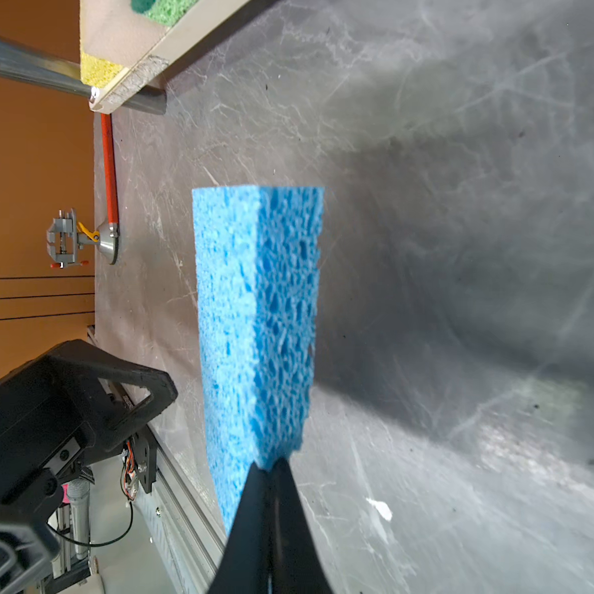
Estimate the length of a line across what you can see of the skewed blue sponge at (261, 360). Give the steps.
Physical size ~ 6.6 cm
Opposite edges: (257, 186), (264, 468)
Apparent size = sqrt((264 - 257)**2 + (468 - 186)**2) = 282 px
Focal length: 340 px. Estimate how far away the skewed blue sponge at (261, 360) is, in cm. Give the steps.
Depth = focal length * physical size / apparent size = 340 * 6.6 / 282 = 8.0 cm
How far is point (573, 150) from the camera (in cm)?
10.3
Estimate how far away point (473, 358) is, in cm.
12.7
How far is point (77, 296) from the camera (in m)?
0.701
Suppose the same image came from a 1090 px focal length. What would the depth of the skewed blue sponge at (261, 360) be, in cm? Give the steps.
Depth = focal length * physical size / apparent size = 1090 * 6.6 / 282 = 25.5 cm
